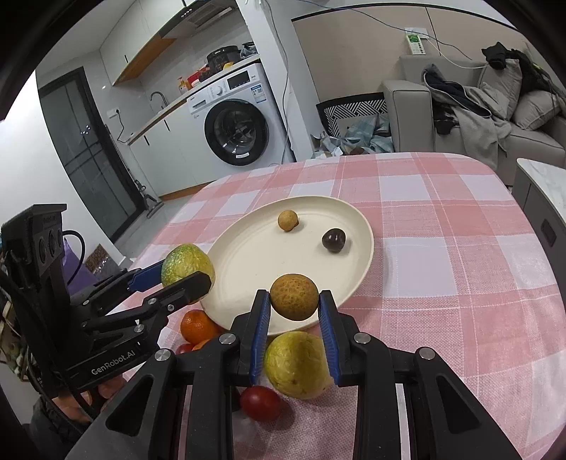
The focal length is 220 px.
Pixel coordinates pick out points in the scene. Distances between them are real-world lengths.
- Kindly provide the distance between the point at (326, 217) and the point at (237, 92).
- 1210 millimetres
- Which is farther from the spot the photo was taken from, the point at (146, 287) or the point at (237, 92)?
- the point at (237, 92)
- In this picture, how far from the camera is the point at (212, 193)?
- 490 millimetres
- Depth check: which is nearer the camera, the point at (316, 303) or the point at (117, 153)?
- the point at (316, 303)
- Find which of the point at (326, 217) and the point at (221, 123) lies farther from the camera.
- the point at (221, 123)
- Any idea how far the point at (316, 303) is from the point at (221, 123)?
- 1513 millimetres
